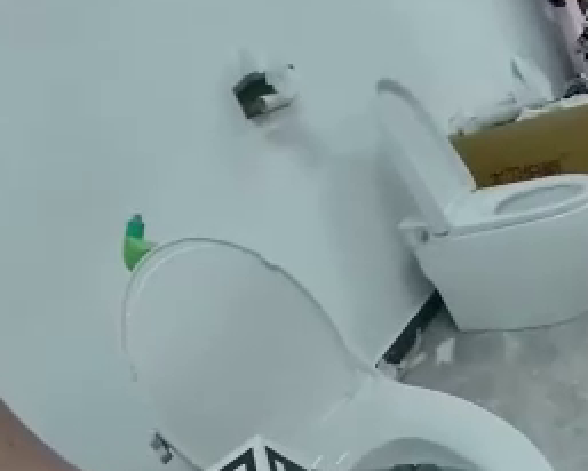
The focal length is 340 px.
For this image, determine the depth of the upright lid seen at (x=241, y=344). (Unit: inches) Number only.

23.9

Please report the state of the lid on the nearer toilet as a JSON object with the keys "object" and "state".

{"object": "nearer toilet lid", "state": "open"}

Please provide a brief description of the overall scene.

The scene shows two white toilets with raised lids beside a pale wall. A green bottle is visible behind the nearer toilet's lid, and a small recess is set into the wall above. A brown cardboard box stands behind the farther toilet, and the floor is grey with some scraps on it.

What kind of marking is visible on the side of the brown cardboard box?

The side of the box bears dark printed lettering.

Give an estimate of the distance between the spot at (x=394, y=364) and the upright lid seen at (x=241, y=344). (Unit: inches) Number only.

33.2

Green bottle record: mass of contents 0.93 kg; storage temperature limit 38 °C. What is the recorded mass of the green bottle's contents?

0.93 kg

